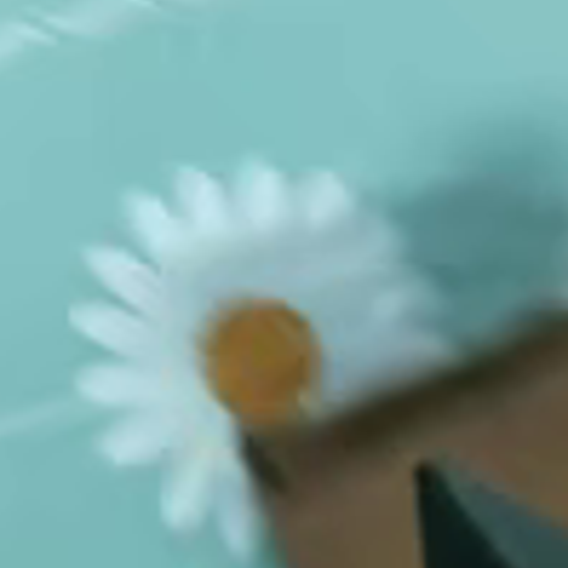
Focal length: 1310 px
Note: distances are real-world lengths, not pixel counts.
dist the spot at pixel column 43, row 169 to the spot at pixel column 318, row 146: 0.090 meters
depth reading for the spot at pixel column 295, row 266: 0.425 meters
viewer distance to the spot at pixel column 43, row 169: 0.425 meters
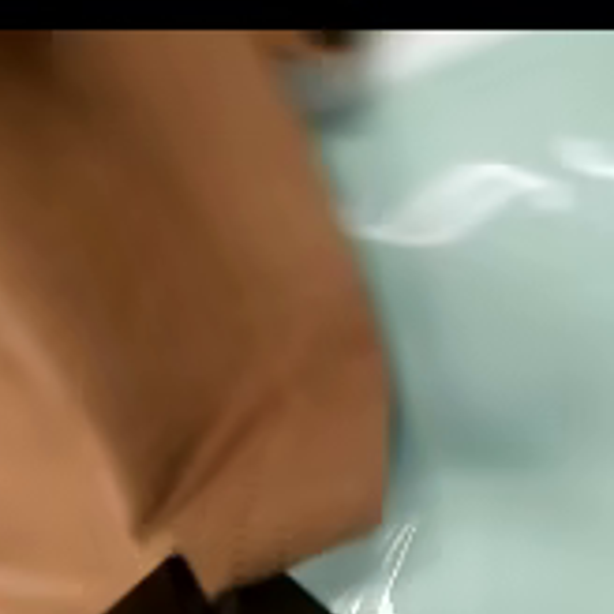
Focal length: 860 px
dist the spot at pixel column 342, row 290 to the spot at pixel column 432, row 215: 0.021 meters
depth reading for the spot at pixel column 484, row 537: 0.151 meters
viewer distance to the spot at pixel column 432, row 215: 0.131 meters
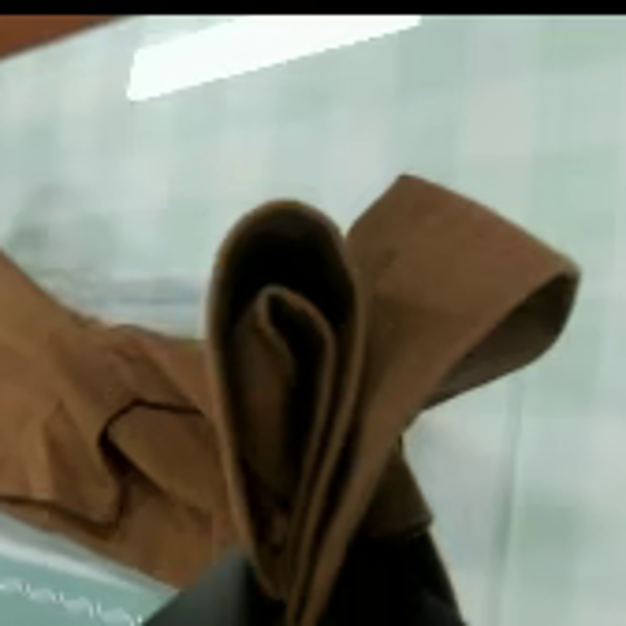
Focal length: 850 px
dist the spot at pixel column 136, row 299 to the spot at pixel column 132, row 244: 0.037 meters
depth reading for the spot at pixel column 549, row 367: 0.367 meters
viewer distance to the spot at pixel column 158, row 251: 0.525 meters
